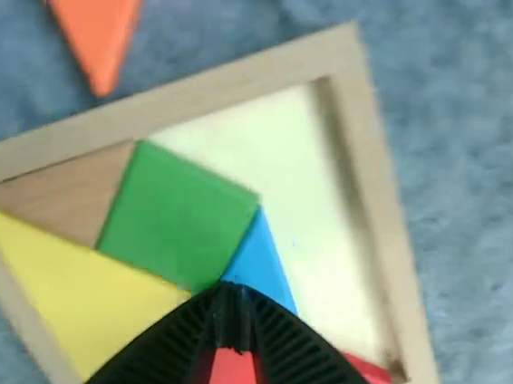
In the photo, the pale wooden tray at (372,154) appears, relative to the green square, more to the right.
In the image, the square wooden tray at (187,86) is, relative to the pale wooden tray at (372,154), on the left.
the on-screen vertical direction for getting the pale wooden tray at (372,154) to the green square is down
In image terms, the vertical direction the square wooden tray at (187,86) must move to reach the pale wooden tray at (372,154) is down.
